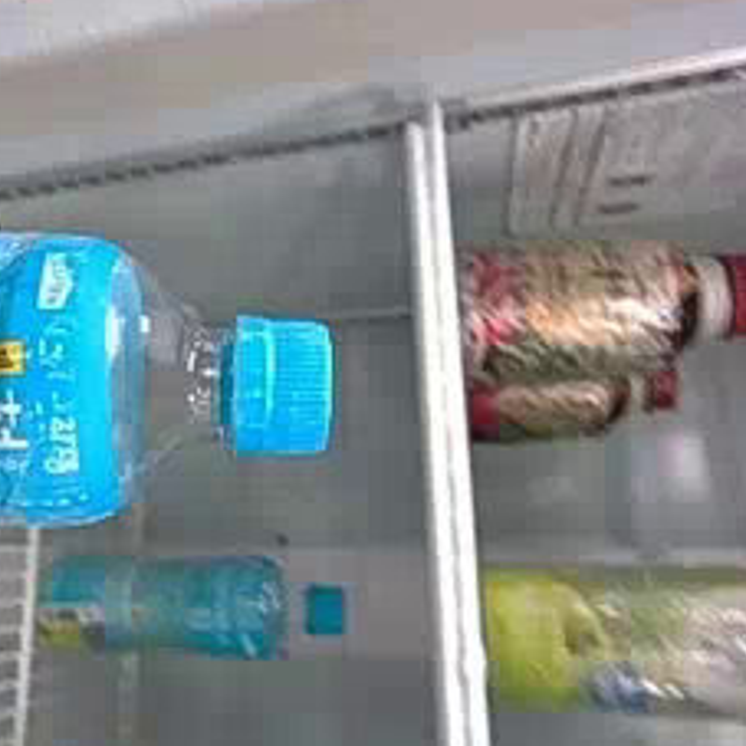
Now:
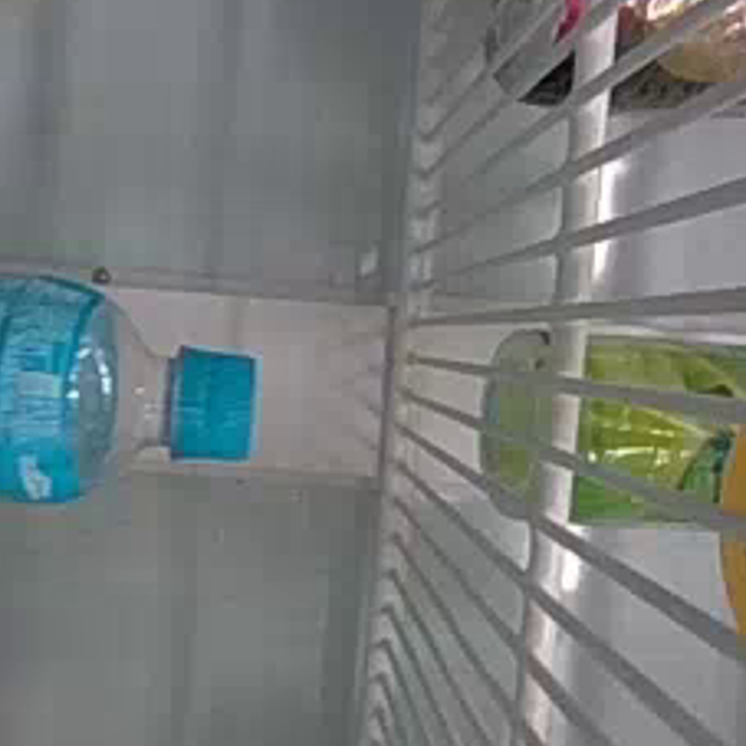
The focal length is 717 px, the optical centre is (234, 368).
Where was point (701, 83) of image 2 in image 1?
[549, 432]
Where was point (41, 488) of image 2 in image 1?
[251, 650]
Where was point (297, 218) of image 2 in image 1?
[392, 497]
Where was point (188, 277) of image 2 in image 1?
[332, 537]
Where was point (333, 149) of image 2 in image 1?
[408, 454]
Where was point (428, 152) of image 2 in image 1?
hidden
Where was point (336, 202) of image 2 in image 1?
[414, 485]
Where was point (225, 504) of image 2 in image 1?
[369, 681]
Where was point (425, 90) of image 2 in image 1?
hidden
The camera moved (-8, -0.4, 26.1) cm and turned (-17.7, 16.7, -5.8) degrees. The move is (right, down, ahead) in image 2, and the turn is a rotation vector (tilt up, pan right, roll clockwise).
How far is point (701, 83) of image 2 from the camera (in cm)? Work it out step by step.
Match in image 1: (549, 432)
Lens distortion: small
Without the rotation = (549, 432) rotated by (17.7, -16.7, 5.8) degrees = (327, 230)
Parallax in x = 327 - 701 = -374 px
Pixels from centre = 327 - 234 = 93 px
Depth = (focal length * move right - pixels from centre * move ahead) / parallax = (717 * (-8) - 93 * 26.1) / (-374) = (-5736 - 2427.3) / (-374) = -8163.3 / (-374) = 21.8 cm
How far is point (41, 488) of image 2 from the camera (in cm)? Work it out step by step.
Match in image 1: (251, 650)
Lens distortion: small
Without the rotation = (251, 650) rotated by (17.7, -16.7, 5.8) degrees = (25, 410)
Parallax in y = 410 - 488 = -78 px
Pixels from centre = 410 - 368 = 42 px
Depth = (focal length * move down - pixels from centre * move ahead) / parallax = (717 * (-0.4) - 42 * 26.1) / (-78) = (-286.8 - 1096.2) / (-78) = -1383 / (-78) = 17.7 cm
